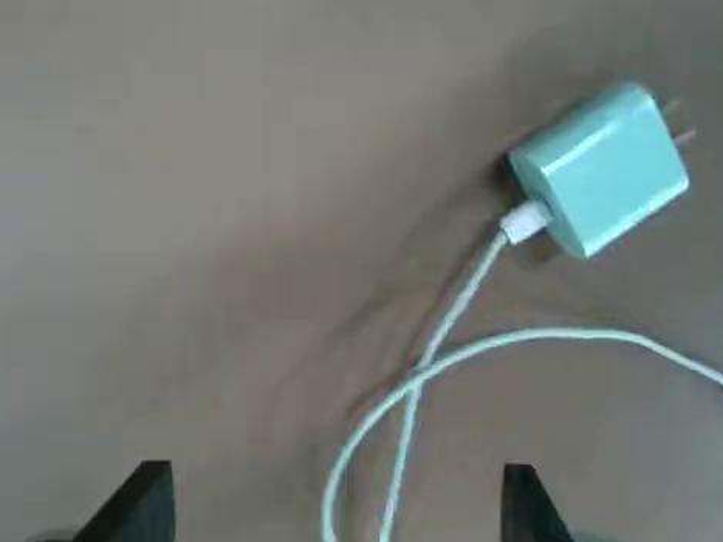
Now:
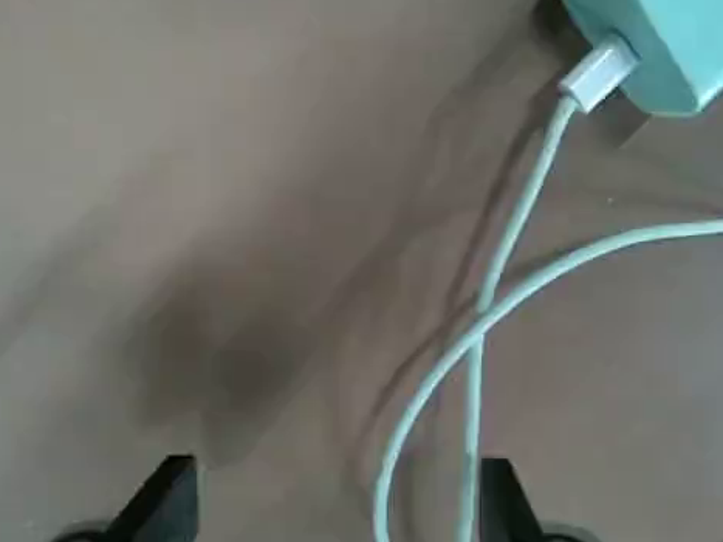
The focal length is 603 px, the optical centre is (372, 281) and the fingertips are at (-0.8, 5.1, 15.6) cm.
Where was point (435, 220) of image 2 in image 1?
[400, 294]
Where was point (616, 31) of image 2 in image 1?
[539, 194]
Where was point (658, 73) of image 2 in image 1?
[563, 228]
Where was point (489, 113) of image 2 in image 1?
[448, 232]
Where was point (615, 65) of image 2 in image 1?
[536, 217]
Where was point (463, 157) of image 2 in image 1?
[426, 258]
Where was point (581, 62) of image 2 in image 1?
[513, 211]
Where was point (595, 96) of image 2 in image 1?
[520, 235]
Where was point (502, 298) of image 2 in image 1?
[440, 358]
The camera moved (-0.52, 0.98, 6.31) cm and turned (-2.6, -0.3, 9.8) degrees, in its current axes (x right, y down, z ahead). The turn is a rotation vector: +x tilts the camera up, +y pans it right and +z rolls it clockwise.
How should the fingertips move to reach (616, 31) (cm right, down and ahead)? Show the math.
In image 1: (539, 194)
Lens distortion: small
Without the rotation = (539, 194) rotated by (2.6, 0.3, -9.8) degrees = (524, 138)
Parallax in y = 138 - 31 = 107 px
Pixels from centre = 138 - 281 = -143 px
Depth = (focal length · move down - pixels from centre · move ahead) / parallax = (603 · 0.98 - (-143) · 6.31) / 107 = (590.94 - (-902.33)) / 107 = 1493.27 / 107 = 14.0 cm
Right of the camera = (x - centre x) · depth / focal length = (616 - 372) · 14.0 / 603 = 5.7 cm
Down from the camera = (y - centre y) · depth / focal length = (31 - 281) · 14.0 / 603 = -5.8 cm
Offset = (right, down, depth) - fingertips = (5.7, -5.8, 14.0) - (-0.8, 5.1, 15.6) = (6.5, -10.9, -1.6) cm
Between the fingers? no
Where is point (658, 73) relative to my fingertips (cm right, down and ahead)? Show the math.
In image 1: (563, 228)
Lens distortion: small
Without the rotation = (563, 228) rotated by (2.6, 0.3, -9.8) degrees = (553, 168)
Parallax in x = 553 - 658 = -105 px
Pixels from centre = 553 - 372 = 181 px
Depth = (focal length · move right - pixels from centre · move ahead) / parallax = (603 · (-0.52) - 181 · 6.31) / (-105) = (-313.56 - 1142.11) / (-105) = -1455.67 / (-105) = 13.9 cm
Right of the camera = (x - centre x) · depth / focal length = (658 - 372) · 13.9 / 603 = 6.6 cm
Down from the camera = (y - centre y) · depth / focal length = (73 - 281) · 13.9 / 603 = -4.8 cm
Offset = (right, down, depth) - fingertips = (6.6, -4.8, 13.9) - (-0.8, 5.1, 15.6) = (7.4, -9.9, -1.7) cm
Between the fingers? no
